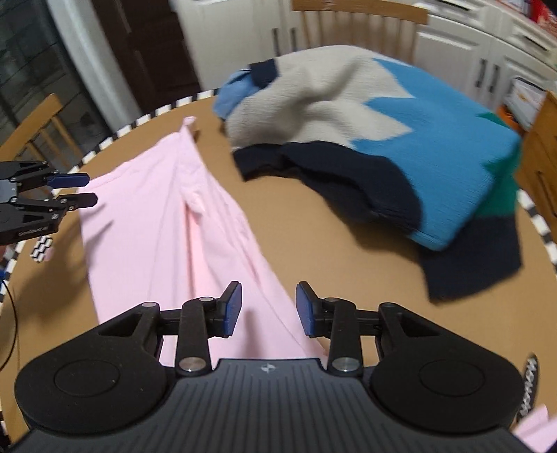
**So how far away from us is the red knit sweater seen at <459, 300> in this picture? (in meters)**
Not visible

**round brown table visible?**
Yes

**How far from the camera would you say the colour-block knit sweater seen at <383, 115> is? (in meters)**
Approximately 0.253 m

